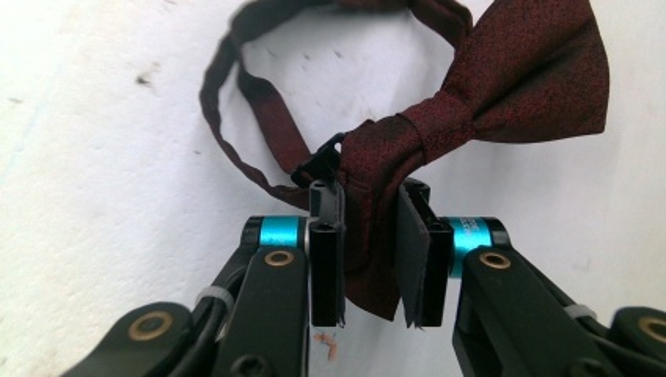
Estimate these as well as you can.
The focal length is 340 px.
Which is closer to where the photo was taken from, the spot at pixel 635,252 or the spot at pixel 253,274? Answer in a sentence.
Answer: The nearer to the camera, of the spot at pixel 635,252 and the spot at pixel 253,274, is the spot at pixel 253,274.
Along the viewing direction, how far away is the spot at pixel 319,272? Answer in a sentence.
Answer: The spot at pixel 319,272 lies at roughly 7.8 centimetres from the camera.
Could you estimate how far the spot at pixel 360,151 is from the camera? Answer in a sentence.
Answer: The photo places the spot at pixel 360,151 at a depth of 9.3 centimetres.
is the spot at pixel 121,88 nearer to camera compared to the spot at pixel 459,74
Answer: no
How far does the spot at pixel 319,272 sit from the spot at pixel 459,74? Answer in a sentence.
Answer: The segment joining the spot at pixel 459,74 and the spot at pixel 319,272 has a length of 6.6 centimetres.
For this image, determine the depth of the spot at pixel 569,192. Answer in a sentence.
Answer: The distance from the camera to the spot at pixel 569,192 is 13.9 centimetres.
